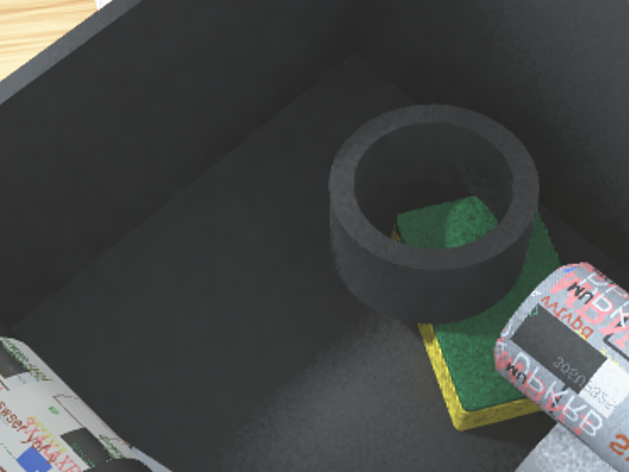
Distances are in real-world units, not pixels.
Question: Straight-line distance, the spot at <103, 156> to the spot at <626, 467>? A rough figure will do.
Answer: 28 centimetres

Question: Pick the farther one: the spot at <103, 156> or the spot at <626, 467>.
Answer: the spot at <103, 156>

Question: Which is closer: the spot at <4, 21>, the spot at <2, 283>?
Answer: the spot at <2, 283>

